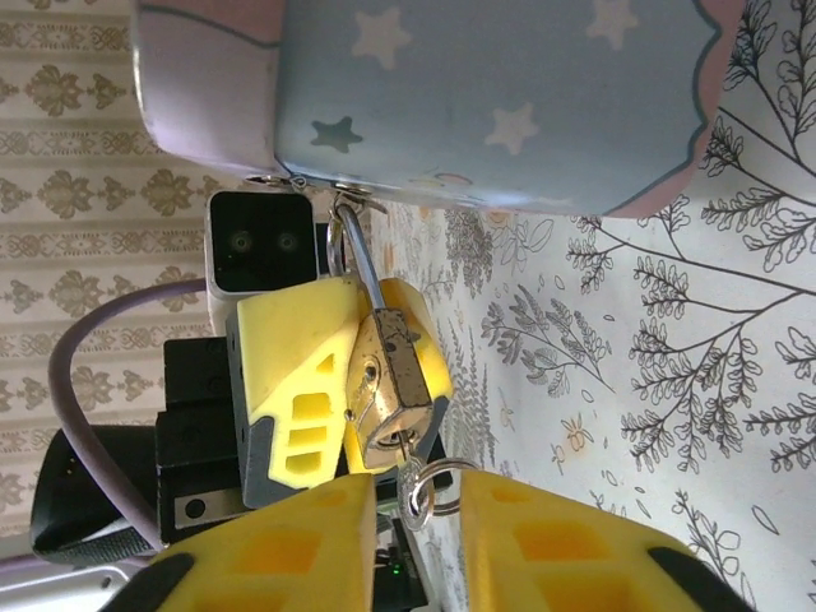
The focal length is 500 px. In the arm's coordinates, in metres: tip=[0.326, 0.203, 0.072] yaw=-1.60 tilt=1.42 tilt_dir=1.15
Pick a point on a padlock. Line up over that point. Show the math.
Padlock: at (389, 389)
Spot straight below the gripper: (703, 468)
Offset right in the image ≈ -0.013 m
Offset up in the image ≈ 0.018 m
Image right, in the arm's axes = (cos(yaw), sin(yaw)) = (cos(-1.60), sin(-1.60)) = (-0.029, -1.000)
Image up, in the arm's axes = (-sin(yaw), cos(yaw)) = (1.000, -0.029)
Move = offset right × image right + offset up × image up = -0.013 × (-0.029, -1.000) + 0.018 × (1.000, -0.029) = (0.018, 0.012) m
New position = tip + move = (0.326, 0.203) + (0.018, 0.012) = (0.344, 0.215) m
Distance to move = √(0.018² + 0.012²) = 0.022 m
Already lined up (within 0.02 m)? 0.022 ≥ 0.02, so no
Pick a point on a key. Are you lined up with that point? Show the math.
Key: at (411, 457)
Spot straight below the gripper: (703, 468)
Offset right in the image ≈ -0.026 m
Offset up in the image ≈ -0.002 m
Image right, in the arm's axes = (cos(yaw), sin(yaw)) = (cos(-1.60), sin(-1.60)) = (-0.029, -1.000)
Image up, in the arm's axes = (-sin(yaw), cos(yaw)) = (1.000, -0.029)
Move = offset right × image right + offset up × image up = -0.026 × (-0.029, -1.000) + (-0.002) × (1.000, -0.029) = (-0.001, 0.026) m
New position = tip + move = (0.326, 0.203) + (-0.001, 0.026) = (0.325, 0.229) m
Distance to move = √((-0.001)² + 0.026²) = 0.026 m
Lined up (within 0.02 m)? 0.026 ≥ 0.02, so no
